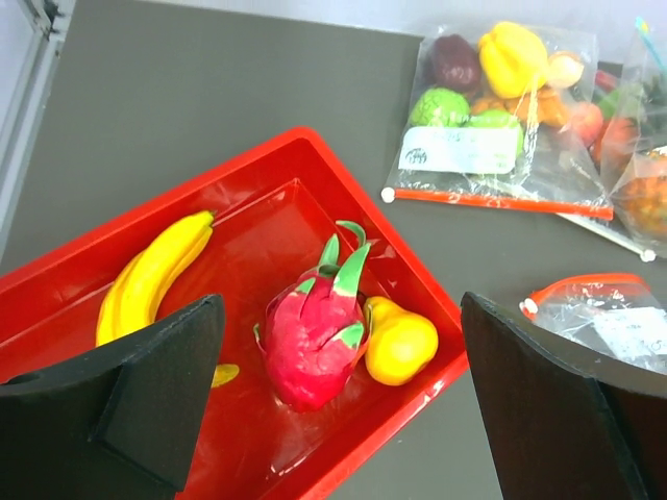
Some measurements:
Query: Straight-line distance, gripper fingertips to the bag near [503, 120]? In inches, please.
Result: 16.4
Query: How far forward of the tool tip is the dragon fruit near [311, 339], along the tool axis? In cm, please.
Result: 7.7
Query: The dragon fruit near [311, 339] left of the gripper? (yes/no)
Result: yes
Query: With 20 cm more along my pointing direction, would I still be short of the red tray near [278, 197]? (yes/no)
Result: yes
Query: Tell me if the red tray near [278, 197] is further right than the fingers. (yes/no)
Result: no
